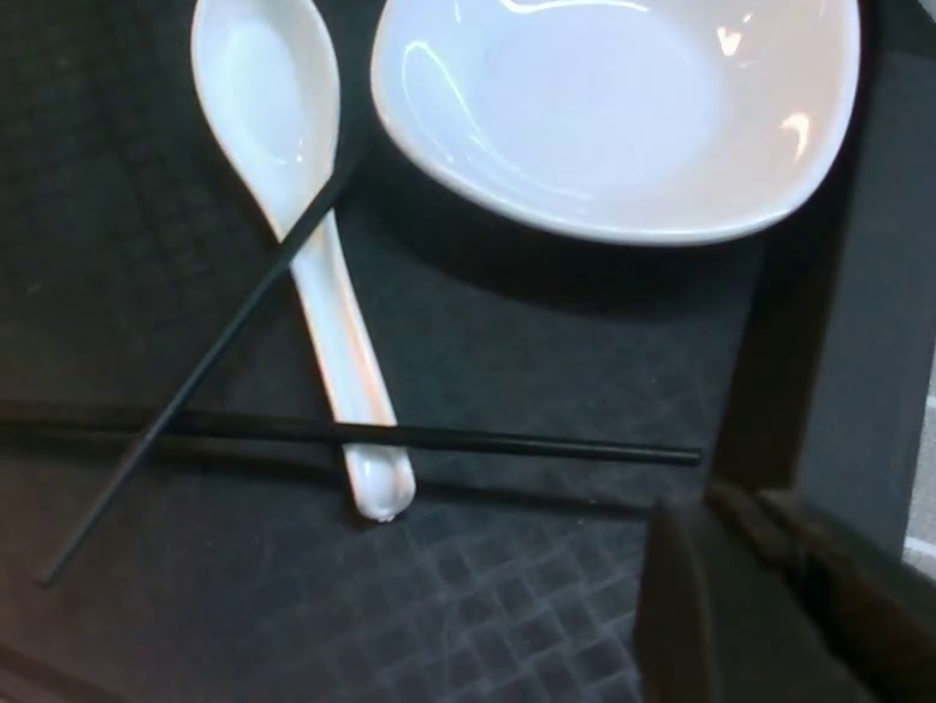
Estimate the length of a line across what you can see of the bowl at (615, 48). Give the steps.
Actual size ~ 13.1 cm
Opposite edges: (383, 11), (852, 105)
Size in the image = sqrt((852 - 383)**2 + (105 - 11)**2) = 478 px
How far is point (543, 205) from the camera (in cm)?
29.3
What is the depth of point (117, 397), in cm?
29.8
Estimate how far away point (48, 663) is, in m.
0.268
